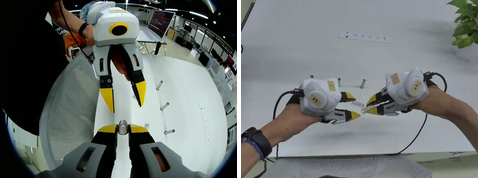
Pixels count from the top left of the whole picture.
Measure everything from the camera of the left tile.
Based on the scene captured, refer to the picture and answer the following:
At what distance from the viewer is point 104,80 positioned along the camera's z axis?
0.13m

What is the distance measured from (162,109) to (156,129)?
0.08 metres

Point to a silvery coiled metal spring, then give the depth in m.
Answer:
(123, 124), 0.117 m

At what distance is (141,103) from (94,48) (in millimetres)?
136

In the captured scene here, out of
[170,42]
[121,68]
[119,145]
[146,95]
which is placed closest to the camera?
[121,68]

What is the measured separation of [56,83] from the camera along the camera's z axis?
190mm

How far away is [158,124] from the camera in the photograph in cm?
25.9

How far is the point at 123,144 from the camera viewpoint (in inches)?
8.79

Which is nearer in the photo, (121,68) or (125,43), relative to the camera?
(125,43)

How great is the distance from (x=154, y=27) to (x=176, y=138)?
28.58 inches

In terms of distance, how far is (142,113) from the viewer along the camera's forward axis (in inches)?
11.37

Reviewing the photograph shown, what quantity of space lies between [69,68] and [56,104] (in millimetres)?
138

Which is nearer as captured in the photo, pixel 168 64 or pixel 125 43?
pixel 125 43

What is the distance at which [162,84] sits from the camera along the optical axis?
37.0 cm

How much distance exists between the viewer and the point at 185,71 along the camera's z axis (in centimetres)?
44.4

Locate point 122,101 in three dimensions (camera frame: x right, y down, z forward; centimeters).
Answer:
(0.3, 4.4, 31.9)

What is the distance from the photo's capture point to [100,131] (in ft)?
0.28

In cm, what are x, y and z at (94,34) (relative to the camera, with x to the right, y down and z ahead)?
(-4.1, -8.5, 9.3)
